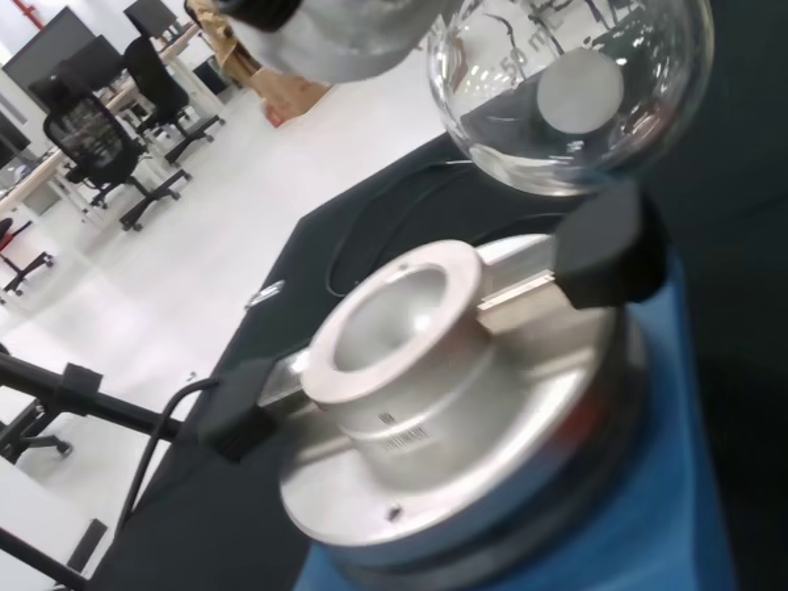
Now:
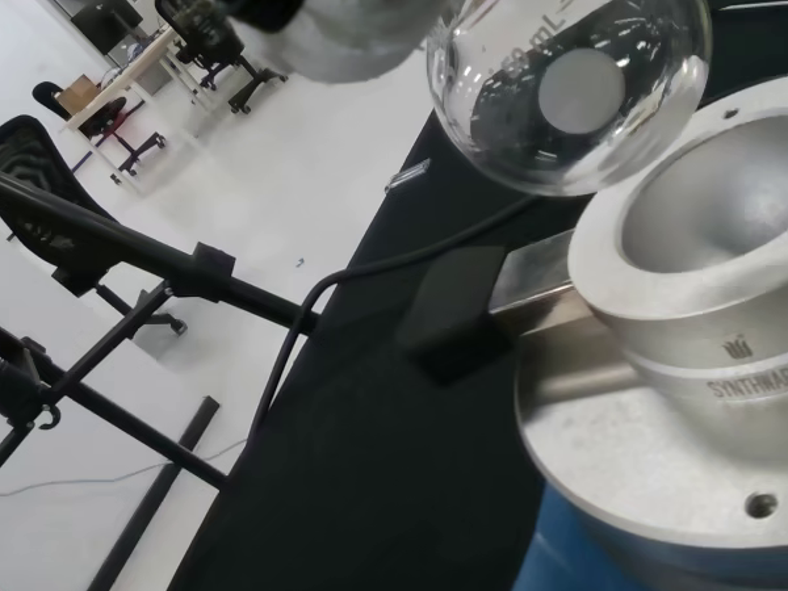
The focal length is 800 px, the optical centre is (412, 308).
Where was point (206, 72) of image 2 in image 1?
[97, 192]
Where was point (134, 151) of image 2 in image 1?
[21, 271]
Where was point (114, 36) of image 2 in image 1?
[1, 158]
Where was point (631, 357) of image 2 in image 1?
[343, 430]
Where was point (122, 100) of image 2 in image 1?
[9, 221]
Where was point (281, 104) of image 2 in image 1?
[173, 221]
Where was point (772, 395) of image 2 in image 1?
[413, 447]
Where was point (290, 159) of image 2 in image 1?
[182, 274]
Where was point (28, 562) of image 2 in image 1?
out of view
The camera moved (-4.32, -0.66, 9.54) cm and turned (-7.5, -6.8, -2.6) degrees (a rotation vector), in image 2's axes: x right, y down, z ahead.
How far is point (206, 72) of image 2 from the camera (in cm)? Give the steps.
In image 1: (97, 192)
Lens distortion: small
Corrected for the turn = (97, 192) rotated by (7.5, 6.8, 2.6) degrees = (203, 77)
Shift in y = 77 - 72 = 5 px, too small to triangulate
Depth by eye ≈ 583.8 cm
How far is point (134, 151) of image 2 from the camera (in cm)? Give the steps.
In image 1: (21, 271)
Lens distortion: small
Corrected for the turn = (21, 271) rotated by (7.5, 6.8, 2.6) degrees = (132, 154)
Shift in y = 154 - 151 = 3 px, too small to triangulate
Depth by eye ≈ 585.1 cm
